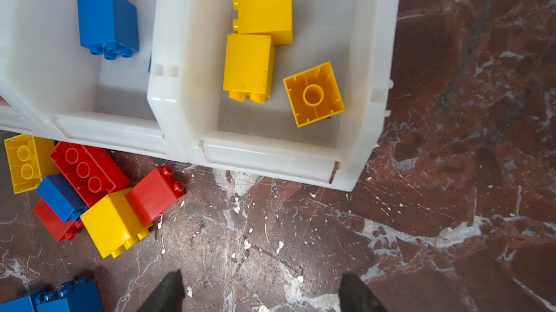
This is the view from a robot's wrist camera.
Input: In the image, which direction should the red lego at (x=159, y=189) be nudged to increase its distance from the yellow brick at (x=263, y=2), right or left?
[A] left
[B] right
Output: [A] left
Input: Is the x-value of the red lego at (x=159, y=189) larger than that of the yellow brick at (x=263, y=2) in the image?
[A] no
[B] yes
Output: [A] no
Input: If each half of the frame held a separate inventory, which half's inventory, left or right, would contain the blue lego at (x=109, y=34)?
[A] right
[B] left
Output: [B] left
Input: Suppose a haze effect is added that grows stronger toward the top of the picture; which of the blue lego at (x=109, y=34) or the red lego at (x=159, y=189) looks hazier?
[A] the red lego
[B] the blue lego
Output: [B] the blue lego
